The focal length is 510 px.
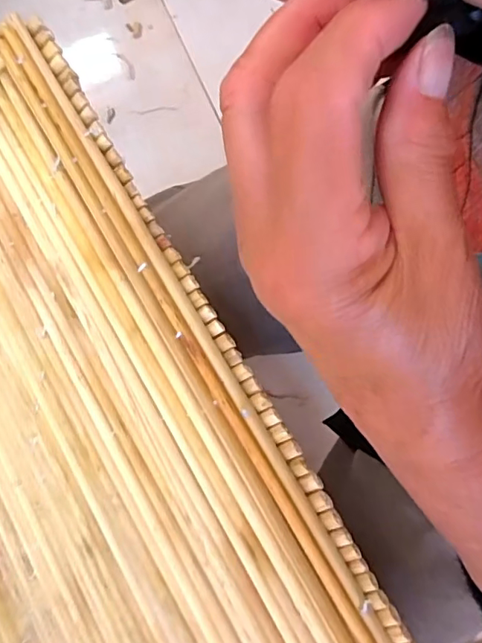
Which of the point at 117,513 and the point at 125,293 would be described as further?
the point at 117,513

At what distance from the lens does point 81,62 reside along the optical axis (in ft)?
2.510

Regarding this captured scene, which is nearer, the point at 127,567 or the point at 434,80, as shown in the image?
the point at 434,80

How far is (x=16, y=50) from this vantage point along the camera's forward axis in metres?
0.273

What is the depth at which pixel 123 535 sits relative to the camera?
0.309 meters

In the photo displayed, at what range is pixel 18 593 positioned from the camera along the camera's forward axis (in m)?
0.361

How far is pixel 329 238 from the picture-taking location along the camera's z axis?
114mm

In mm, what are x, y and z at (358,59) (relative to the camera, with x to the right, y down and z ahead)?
(26, -60, 108)

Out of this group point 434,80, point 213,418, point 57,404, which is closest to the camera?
point 434,80

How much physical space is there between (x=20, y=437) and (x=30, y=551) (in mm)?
75

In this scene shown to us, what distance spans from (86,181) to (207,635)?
24.8cm

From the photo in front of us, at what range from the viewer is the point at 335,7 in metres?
0.123

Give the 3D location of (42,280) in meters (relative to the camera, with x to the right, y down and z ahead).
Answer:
(-0.118, -0.028, 0.307)

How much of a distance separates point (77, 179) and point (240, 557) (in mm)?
214

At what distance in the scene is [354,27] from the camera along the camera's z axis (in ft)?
0.357

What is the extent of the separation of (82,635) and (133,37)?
78.0 centimetres

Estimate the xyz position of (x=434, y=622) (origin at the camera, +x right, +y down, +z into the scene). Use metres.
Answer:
(0.118, 0.178, 0.326)

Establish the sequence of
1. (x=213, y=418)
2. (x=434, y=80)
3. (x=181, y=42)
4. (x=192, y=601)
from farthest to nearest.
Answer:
(x=181, y=42) → (x=192, y=601) → (x=213, y=418) → (x=434, y=80)

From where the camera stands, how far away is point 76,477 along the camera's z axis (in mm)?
321

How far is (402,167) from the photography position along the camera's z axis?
124 millimetres

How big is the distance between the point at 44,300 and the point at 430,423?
9.49 inches

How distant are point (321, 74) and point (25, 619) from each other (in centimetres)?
38.7

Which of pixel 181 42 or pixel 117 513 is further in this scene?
pixel 181 42
